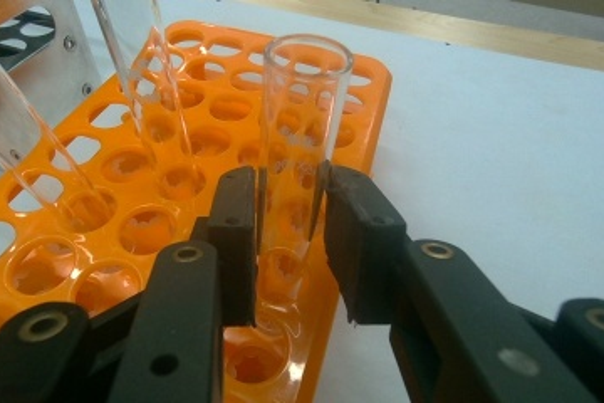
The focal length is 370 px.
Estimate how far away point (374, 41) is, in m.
0.290
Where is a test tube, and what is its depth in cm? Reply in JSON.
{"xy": [307, 59], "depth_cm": 7.7}
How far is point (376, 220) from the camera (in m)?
0.076
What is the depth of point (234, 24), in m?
0.302
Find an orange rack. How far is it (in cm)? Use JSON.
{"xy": [41, 264], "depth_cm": 11.0}
